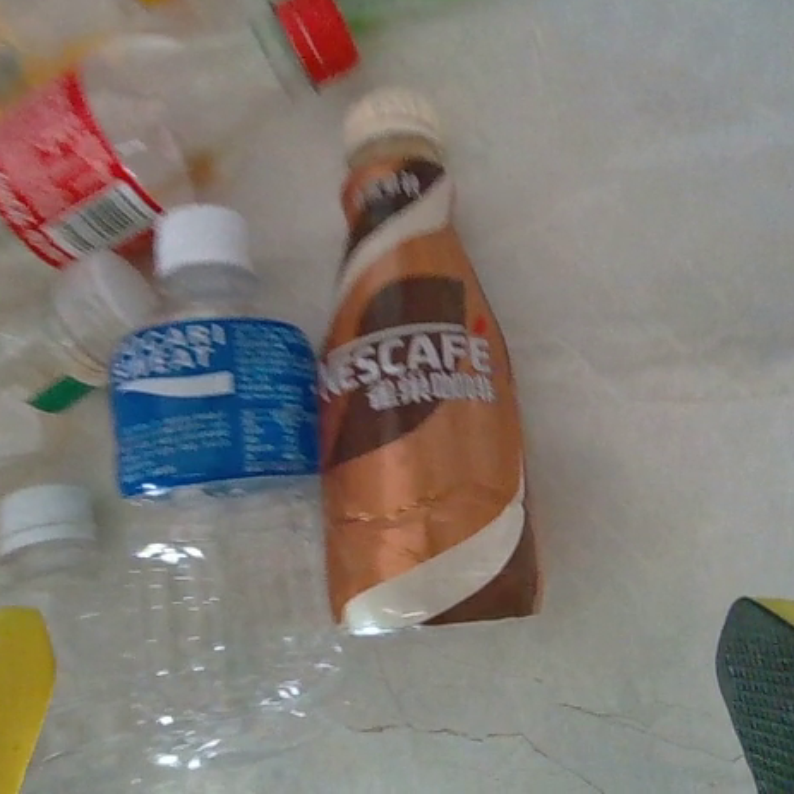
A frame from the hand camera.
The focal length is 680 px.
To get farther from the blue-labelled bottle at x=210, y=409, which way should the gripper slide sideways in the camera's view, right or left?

right

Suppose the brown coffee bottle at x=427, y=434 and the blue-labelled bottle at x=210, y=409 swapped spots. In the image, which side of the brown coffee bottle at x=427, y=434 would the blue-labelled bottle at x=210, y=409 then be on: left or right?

right

